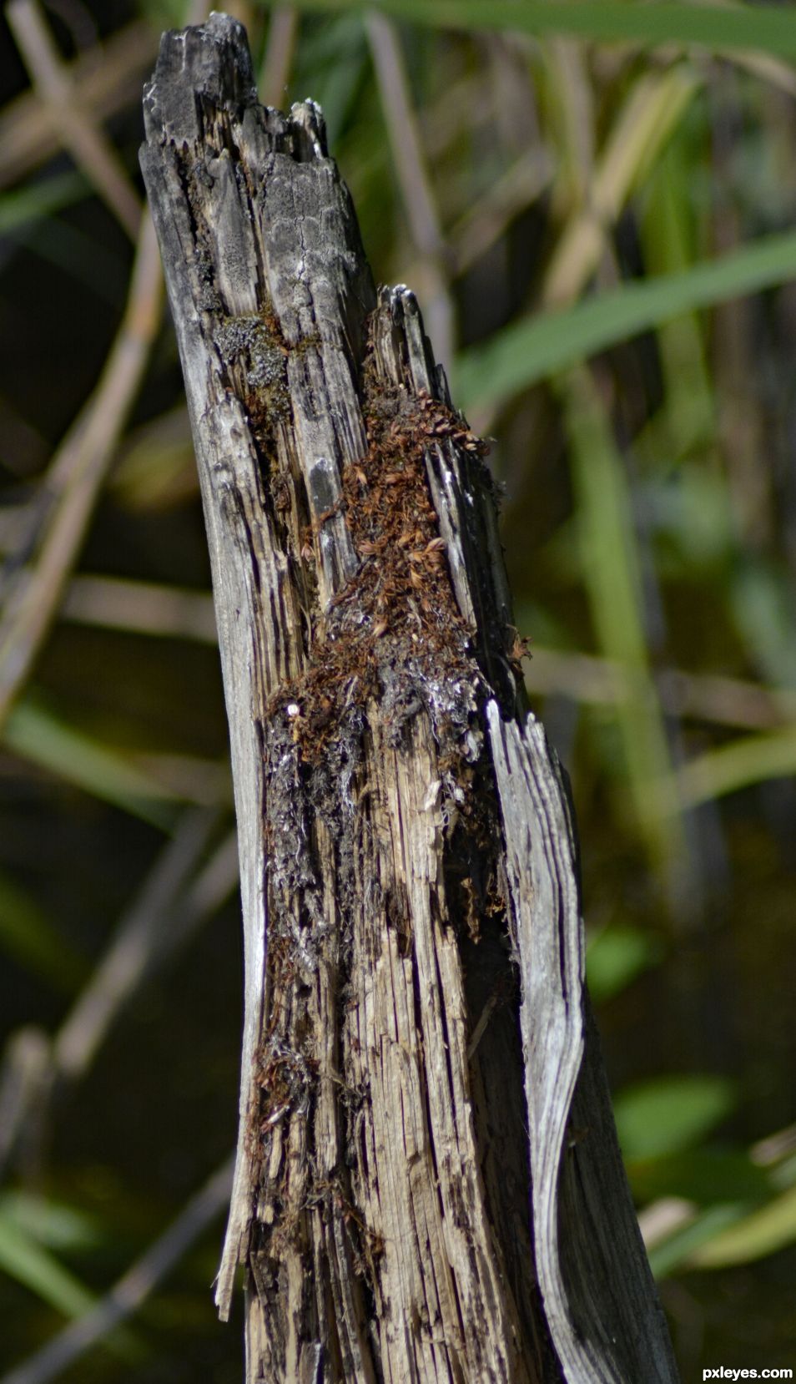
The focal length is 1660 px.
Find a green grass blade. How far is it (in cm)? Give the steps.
Pixel: (621, 611)
Endpoints: (579, 374), (670, 881)
Span in the image = sqrt((670 - 579)**2 + (881 - 374)**2) = 515 px
Actual span ~ 19.0 cm
Depth = focal length * actual span / span in the image = 1660 * 19.0 / 515 = 61.2 cm
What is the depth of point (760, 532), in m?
0.681
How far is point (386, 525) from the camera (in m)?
0.287
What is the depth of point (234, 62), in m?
0.296
